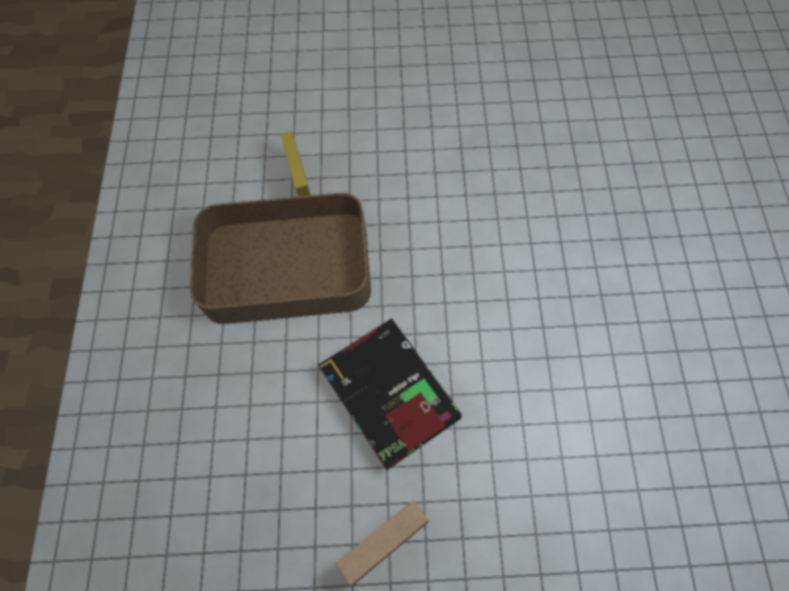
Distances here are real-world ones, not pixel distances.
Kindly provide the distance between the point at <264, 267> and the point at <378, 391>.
approx. 218 mm
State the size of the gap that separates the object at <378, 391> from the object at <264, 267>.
approx. 39 mm
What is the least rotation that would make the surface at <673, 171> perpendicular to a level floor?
approx. 90 deg
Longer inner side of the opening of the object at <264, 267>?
approx. 196 mm
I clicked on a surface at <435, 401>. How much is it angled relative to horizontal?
approx. 0 deg
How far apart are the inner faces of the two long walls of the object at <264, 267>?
approx. 132 mm
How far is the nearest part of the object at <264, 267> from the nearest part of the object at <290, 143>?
approx. 5 mm
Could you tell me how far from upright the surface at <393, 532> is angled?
approx. 90 deg
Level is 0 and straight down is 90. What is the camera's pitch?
approx. 65 deg
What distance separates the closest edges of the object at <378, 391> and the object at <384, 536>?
approx. 43 mm
